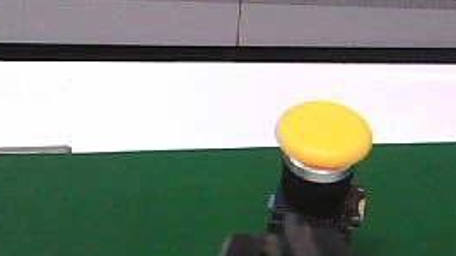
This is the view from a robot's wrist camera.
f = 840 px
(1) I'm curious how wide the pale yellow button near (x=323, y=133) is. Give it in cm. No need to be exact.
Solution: ~4 cm
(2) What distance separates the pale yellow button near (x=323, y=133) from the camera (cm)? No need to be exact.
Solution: ~33 cm
